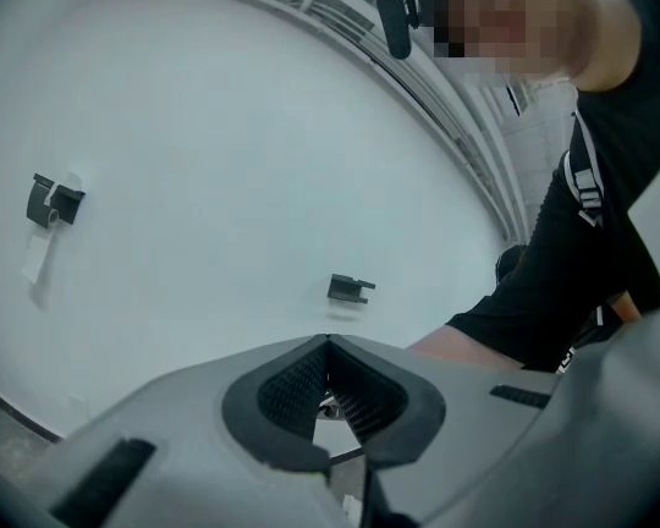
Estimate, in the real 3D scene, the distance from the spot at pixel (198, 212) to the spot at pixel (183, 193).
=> approx 79 millimeters
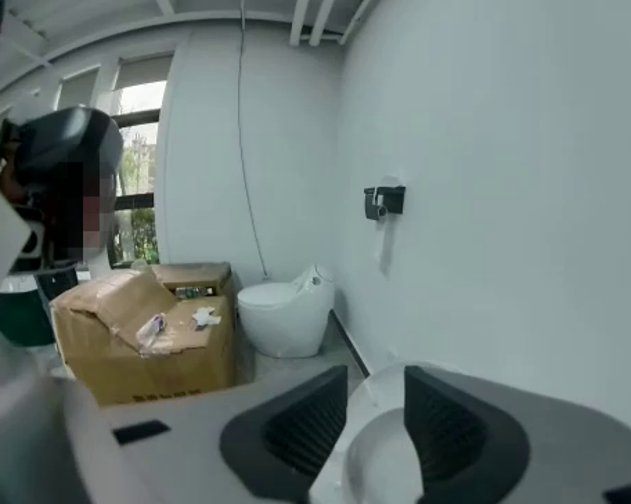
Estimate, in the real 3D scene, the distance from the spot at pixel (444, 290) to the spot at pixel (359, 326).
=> approx 845 millimeters
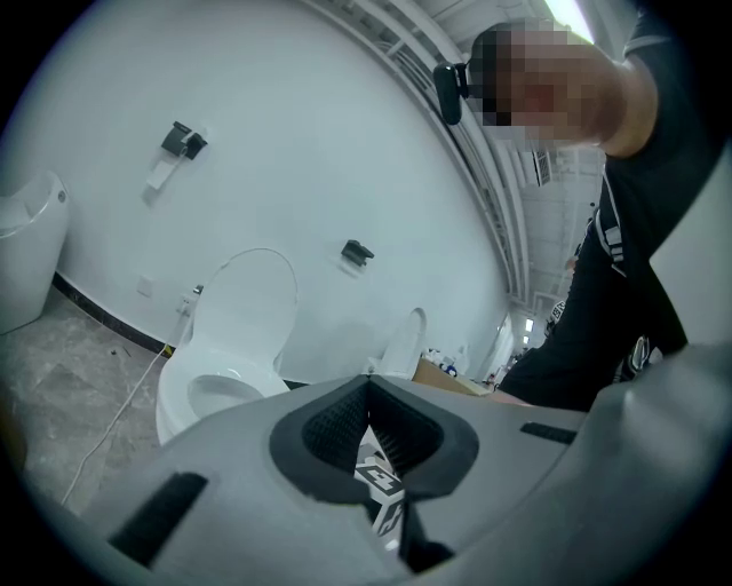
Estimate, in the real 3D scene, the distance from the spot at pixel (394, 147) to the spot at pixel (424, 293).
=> approx 1261 millimeters
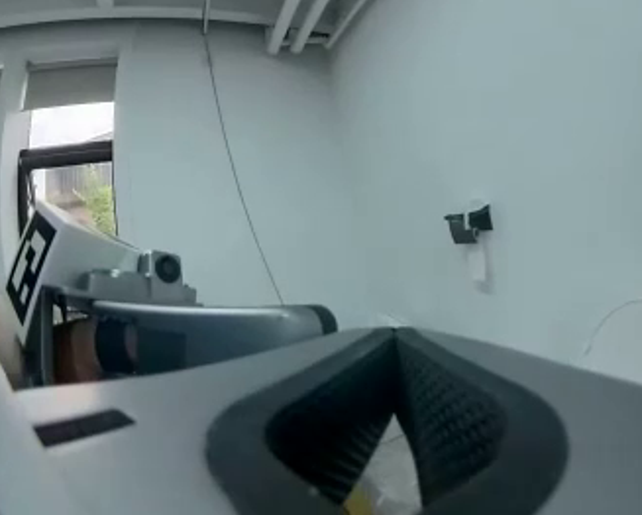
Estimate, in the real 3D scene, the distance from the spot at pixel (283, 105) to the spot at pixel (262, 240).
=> approx 973 millimeters
